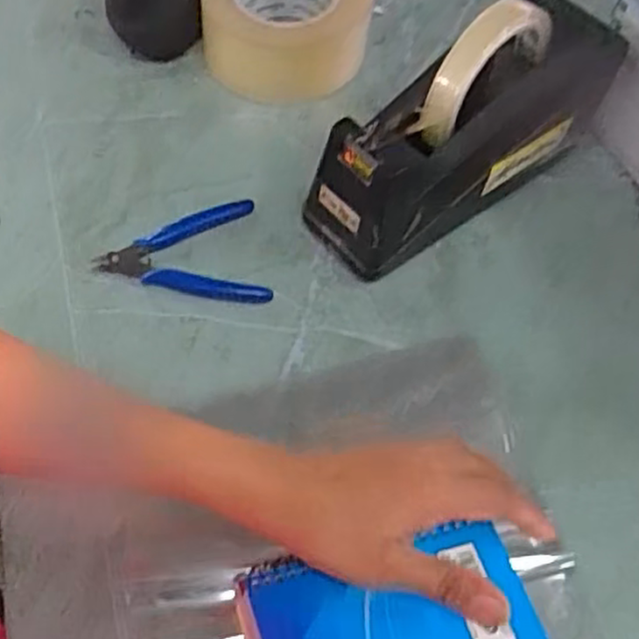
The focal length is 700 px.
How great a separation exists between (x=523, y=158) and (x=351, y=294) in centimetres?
14.9

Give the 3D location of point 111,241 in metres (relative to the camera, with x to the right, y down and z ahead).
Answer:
(-0.152, -0.056, 0.509)

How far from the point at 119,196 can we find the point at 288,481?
1.041ft

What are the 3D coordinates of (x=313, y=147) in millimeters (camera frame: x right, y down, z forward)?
(-9, -127, 574)

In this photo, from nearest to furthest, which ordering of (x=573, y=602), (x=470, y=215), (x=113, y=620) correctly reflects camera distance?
(x=113, y=620)
(x=573, y=602)
(x=470, y=215)

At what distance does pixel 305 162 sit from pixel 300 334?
0.15m

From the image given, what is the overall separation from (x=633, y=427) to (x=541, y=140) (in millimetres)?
205

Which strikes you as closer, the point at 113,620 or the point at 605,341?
the point at 113,620

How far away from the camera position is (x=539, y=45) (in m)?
0.53

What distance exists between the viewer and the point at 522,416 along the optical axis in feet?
1.53

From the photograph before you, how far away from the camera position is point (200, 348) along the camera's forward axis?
470 millimetres

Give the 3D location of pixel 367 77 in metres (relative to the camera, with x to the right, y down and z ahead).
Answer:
(0.034, -0.196, 0.645)

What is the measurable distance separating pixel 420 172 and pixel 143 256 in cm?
19.4

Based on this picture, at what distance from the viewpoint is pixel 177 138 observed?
57.8 cm

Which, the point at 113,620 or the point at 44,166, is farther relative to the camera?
the point at 44,166

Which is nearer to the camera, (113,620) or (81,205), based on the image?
(113,620)

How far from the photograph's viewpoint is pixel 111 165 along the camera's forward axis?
1.826 ft

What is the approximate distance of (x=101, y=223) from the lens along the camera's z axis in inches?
20.49

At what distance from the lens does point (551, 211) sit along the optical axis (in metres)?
0.57

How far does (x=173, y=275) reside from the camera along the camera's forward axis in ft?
1.63

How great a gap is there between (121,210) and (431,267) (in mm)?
231

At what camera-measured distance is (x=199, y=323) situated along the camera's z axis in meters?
0.48

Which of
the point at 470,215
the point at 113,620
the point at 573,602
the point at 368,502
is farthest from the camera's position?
the point at 470,215
